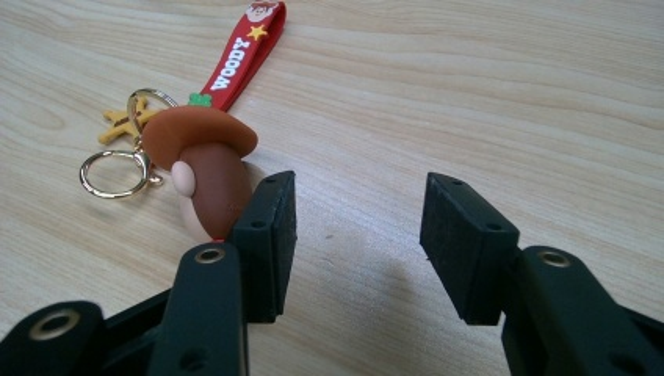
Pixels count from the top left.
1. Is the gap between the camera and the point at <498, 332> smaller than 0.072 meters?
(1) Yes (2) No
(2) No
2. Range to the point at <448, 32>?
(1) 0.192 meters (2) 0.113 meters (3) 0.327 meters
(1) 0.192 meters
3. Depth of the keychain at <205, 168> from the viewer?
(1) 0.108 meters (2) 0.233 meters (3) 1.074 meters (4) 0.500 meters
(1) 0.108 meters
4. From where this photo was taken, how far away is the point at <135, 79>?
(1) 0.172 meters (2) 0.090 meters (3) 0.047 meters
(1) 0.172 meters
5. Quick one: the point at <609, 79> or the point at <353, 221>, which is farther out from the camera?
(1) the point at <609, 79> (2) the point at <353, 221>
(1) the point at <609, 79>
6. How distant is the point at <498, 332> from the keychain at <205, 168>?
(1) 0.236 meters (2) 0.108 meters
(2) 0.108 meters
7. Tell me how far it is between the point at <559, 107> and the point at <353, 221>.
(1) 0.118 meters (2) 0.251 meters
(1) 0.118 meters
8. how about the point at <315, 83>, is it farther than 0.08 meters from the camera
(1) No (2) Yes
(2) Yes
